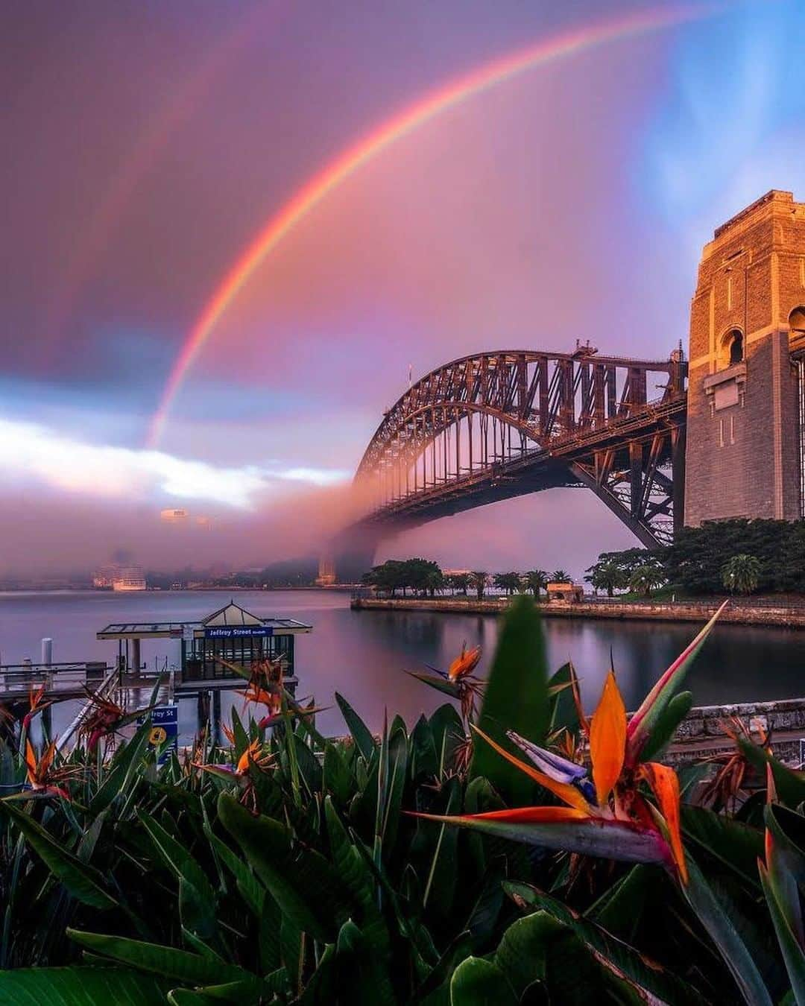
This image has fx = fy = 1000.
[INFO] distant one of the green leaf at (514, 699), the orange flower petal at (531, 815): green leaf
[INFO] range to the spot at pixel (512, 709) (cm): 112.9
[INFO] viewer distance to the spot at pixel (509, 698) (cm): 112.9
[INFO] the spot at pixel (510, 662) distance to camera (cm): 111.6
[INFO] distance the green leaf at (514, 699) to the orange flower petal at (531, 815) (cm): 33.5
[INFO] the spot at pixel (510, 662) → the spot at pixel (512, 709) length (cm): 5.8
